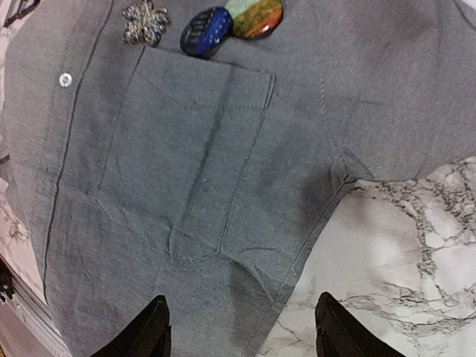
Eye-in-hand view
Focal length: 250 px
Horizontally in the image, the multicoloured badge at (254, 16) is, relative to the brooch, to the right.
The move from the brooch at (146, 21) to the blue badge at (206, 31) in camera left/right, up/down and forward/back is 2.0 inches right, 0.9 inches down and 0.4 inches back.
